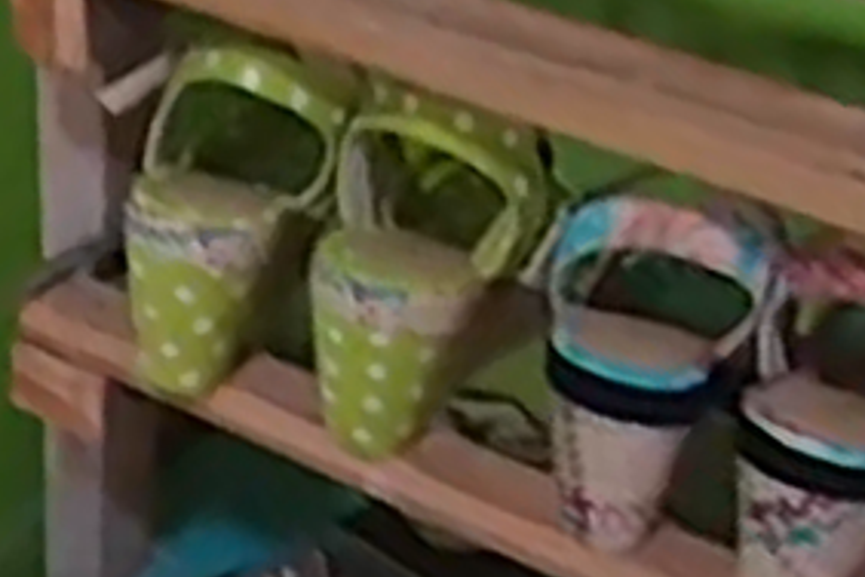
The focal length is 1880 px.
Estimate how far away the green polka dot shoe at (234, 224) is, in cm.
74.9
